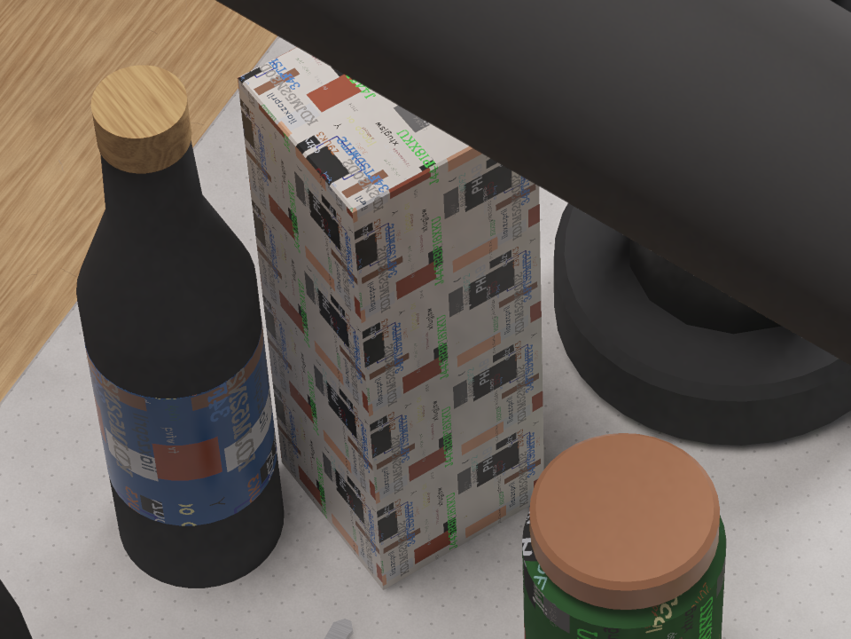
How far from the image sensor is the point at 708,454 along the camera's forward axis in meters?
1.333

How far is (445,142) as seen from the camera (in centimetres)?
114.6

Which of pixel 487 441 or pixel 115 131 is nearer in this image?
pixel 115 131

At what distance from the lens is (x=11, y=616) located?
3.630ft

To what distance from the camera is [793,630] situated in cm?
128.6

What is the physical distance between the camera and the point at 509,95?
0.724 metres

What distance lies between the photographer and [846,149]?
727 millimetres

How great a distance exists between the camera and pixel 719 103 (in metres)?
0.722

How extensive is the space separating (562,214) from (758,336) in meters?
0.093

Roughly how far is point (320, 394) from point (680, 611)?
0.536 feet

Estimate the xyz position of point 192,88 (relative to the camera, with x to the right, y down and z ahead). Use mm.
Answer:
(-148, -147, 2330)

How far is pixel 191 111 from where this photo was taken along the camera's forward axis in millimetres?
2318

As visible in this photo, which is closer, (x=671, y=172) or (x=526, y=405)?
(x=671, y=172)

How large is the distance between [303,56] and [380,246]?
2.68 inches

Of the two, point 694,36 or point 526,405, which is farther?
point 526,405

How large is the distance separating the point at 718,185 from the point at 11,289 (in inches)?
60.69

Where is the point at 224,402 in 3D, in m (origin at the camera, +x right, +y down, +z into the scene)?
(-0.067, 0.028, 1.225)
